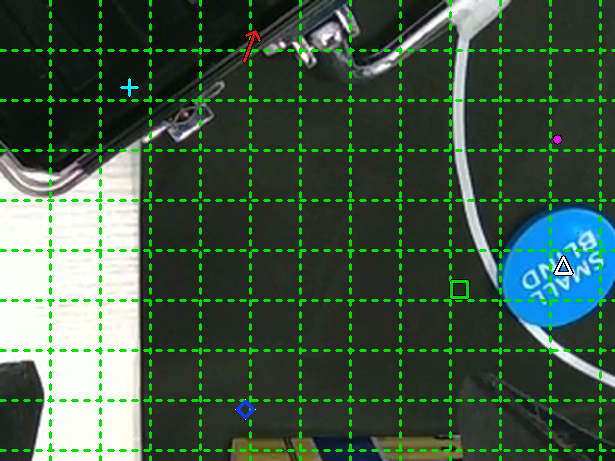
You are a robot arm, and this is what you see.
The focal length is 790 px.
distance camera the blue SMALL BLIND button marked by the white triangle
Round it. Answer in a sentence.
The distance between the lens and the blue SMALL BLIND button marked by the white triangle is 31 centimetres.
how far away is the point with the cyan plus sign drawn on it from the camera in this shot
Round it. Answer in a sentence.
The point with the cyan plus sign drawn on it is at a depth of 22 centimetres.
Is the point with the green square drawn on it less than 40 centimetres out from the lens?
yep
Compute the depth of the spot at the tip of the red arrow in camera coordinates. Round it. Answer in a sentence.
Looking through the camera, the spot at the tip of the red arrow is about 22 centimetres away.
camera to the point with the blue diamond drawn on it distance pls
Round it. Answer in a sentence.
In this image, the depth of the point with the blue diamond drawn on it is roughly 31 centimetres.
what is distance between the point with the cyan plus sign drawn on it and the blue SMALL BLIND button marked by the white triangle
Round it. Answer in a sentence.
The point with the cyan plus sign drawn on it and the blue SMALL BLIND button marked by the white triangle sit about 18 centimetres from each other.
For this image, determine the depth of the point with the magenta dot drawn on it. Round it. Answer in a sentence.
The camera is separated from the point with the magenta dot drawn on it by 30 centimetres.
